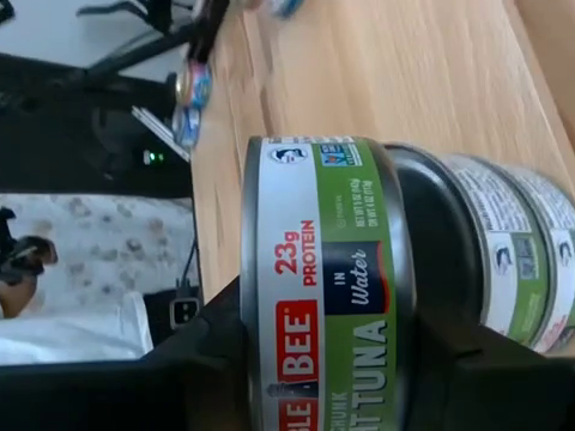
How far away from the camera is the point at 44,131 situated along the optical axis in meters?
2.36

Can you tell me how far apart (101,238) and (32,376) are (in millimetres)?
2543

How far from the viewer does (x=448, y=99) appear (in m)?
0.19

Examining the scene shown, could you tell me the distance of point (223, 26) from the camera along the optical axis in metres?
0.64

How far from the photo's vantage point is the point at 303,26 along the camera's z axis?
0.32 meters

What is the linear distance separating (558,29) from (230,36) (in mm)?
517

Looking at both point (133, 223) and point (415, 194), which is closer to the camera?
point (415, 194)

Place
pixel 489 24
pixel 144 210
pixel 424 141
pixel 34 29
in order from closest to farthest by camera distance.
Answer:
1. pixel 489 24
2. pixel 424 141
3. pixel 144 210
4. pixel 34 29

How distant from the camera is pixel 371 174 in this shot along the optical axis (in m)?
0.08

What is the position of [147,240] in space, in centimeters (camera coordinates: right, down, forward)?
(-87.9, 15.5, 244.5)

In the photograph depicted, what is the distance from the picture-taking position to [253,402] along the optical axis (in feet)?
0.24

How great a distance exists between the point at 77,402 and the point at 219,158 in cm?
60.9

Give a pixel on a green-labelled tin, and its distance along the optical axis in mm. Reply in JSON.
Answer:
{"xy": [328, 293], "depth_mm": 72}

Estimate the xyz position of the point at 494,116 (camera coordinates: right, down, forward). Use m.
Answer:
(0.090, -0.043, 0.168)

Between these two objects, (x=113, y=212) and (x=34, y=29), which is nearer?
(x=113, y=212)

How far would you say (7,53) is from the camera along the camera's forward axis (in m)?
2.77

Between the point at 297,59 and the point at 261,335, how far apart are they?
29.4 centimetres

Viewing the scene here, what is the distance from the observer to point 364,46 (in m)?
0.25
